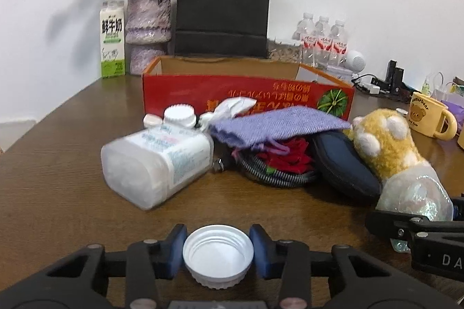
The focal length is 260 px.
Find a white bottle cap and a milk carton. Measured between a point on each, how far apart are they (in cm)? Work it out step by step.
White bottle cap: pixel (176, 114), depth ≈ 30.5 cm
Milk carton: pixel (111, 15), depth ≈ 58.7 cm
Gap across the image ≈ 44.4 cm
Depth gap = 58.7 - 30.5 = 28.2 cm
Total distance = √(gap across the image² + depth gap²) = √(44.4² + 28.2²) = 52.6 cm
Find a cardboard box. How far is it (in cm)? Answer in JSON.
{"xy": [197, 82], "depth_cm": 33.3}
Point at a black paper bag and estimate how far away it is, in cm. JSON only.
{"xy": [222, 4], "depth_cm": 59.6}
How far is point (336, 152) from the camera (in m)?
0.219
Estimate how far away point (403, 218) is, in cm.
14.1
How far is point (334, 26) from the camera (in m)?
0.719
